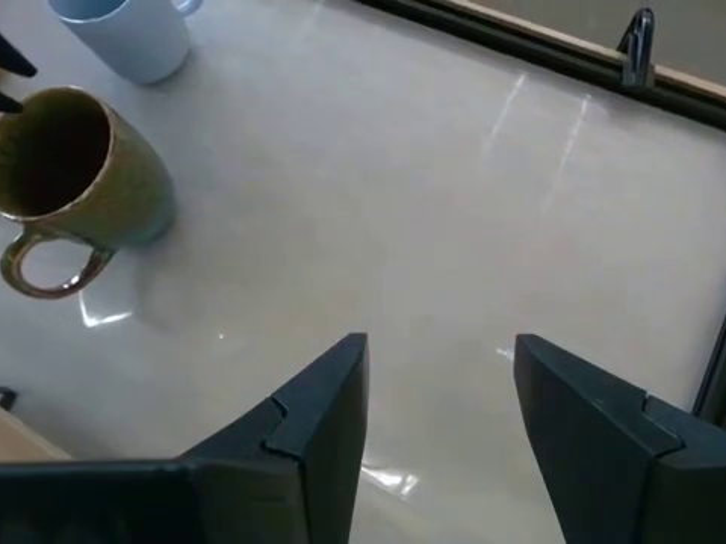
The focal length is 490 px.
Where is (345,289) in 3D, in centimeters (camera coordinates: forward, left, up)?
(40.9, 1.3, -1.4)

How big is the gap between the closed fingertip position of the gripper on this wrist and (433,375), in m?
0.28

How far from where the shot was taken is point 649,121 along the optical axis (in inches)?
15.92

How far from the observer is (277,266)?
424mm

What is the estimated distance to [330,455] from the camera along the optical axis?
69mm

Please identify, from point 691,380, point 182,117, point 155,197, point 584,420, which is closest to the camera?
point 584,420

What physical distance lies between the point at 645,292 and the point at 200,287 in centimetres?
36.4

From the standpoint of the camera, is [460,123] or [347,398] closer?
[347,398]

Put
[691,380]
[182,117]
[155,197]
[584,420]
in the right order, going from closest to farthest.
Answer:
[584,420] → [691,380] → [155,197] → [182,117]

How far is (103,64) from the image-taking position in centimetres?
51.7

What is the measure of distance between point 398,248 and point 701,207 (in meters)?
0.25

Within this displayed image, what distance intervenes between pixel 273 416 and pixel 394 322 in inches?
12.99

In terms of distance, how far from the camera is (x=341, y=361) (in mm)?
88

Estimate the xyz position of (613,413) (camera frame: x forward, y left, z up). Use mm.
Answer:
(68, -36, -20)

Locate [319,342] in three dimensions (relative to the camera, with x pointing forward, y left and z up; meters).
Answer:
(0.401, 0.034, -0.057)

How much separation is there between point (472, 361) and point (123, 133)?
0.30m

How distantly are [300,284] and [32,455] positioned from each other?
22.3cm

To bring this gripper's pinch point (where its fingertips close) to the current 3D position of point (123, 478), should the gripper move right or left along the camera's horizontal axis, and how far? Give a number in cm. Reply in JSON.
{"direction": "left", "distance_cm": 3.7}

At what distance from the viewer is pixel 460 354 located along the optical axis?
380 mm

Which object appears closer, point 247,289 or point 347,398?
point 347,398

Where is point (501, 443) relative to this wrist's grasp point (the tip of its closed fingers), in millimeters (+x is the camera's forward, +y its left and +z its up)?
(249, -83, -109)

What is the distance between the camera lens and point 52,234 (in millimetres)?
364

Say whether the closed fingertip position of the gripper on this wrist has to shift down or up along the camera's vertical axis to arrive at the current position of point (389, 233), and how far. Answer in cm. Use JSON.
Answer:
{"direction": "up", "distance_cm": 5.1}

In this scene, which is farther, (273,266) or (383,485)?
(273,266)

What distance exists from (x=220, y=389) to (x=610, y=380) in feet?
1.21

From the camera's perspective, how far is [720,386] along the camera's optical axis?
325 millimetres

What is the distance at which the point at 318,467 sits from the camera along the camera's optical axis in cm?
6.3
